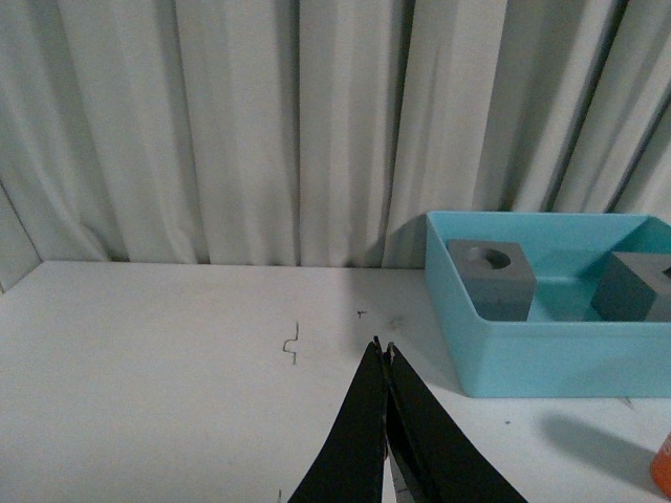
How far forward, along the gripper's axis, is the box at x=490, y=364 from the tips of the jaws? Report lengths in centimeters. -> 20.8
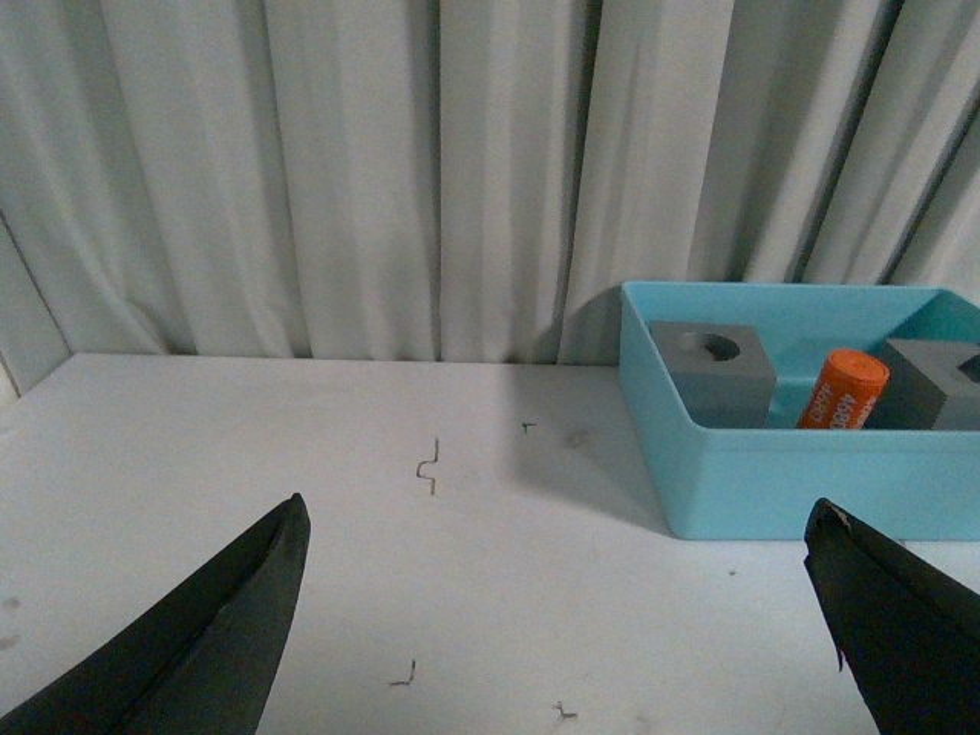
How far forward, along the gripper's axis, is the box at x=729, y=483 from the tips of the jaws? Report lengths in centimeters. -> 23.1
